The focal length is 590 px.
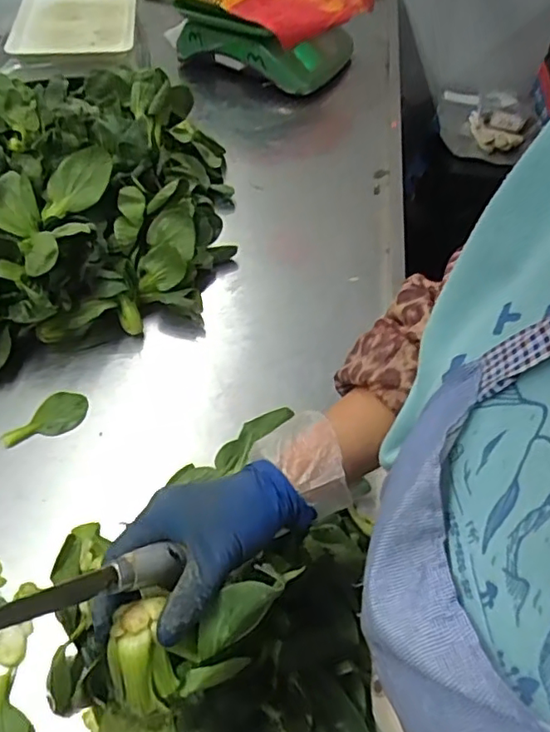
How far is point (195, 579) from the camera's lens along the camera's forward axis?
325mm

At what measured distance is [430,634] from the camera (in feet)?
0.805

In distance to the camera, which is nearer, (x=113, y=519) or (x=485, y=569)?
(x=485, y=569)

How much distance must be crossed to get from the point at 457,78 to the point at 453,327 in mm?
1294

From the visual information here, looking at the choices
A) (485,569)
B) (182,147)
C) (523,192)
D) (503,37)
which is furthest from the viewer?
(503,37)

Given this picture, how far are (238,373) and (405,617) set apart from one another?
1.390ft

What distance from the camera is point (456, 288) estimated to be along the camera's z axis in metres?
0.340

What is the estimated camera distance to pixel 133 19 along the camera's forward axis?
3.362ft

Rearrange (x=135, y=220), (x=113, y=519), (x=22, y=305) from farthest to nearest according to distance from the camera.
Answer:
1. (x=135, y=220)
2. (x=22, y=305)
3. (x=113, y=519)

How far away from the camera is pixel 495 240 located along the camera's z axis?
31.2 centimetres

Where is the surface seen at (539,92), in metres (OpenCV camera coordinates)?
(0.613, -0.635, 1.374)

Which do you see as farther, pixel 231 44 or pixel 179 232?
pixel 231 44

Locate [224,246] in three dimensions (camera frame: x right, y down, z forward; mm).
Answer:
(-66, -156, 760)

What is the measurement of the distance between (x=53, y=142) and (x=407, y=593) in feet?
2.212

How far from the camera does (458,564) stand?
265 millimetres

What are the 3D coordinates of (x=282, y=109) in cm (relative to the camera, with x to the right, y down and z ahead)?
(1.2, -46.1, 104.8)

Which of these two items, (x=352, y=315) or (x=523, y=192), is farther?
(x=352, y=315)

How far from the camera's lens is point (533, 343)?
0.255 m

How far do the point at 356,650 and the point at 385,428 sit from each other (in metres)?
0.181

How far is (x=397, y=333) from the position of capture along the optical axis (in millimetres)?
431

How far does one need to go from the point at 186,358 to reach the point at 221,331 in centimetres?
5.7

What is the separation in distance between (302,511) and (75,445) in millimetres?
308

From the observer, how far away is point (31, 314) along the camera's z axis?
0.613 metres
